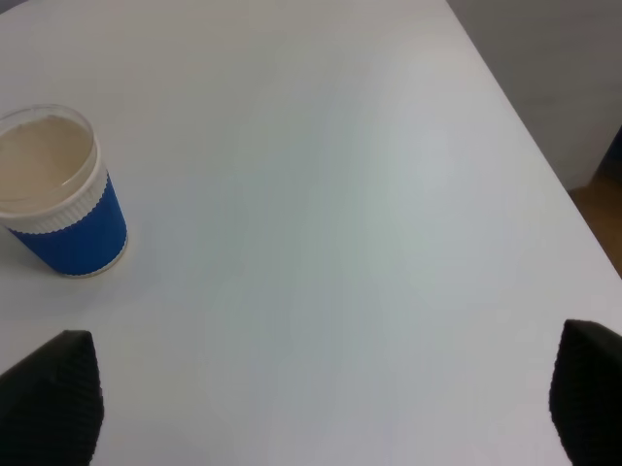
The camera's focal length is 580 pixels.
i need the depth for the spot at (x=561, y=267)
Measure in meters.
It's about 0.404 meters away.

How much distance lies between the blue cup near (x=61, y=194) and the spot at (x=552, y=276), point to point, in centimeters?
I'd say 31.6 centimeters.

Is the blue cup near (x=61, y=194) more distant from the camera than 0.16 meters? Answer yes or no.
yes

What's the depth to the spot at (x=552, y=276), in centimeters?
That's 40.0 centimeters.

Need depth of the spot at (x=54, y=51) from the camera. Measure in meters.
0.561 meters from the camera.

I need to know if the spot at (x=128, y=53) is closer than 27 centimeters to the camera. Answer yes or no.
no

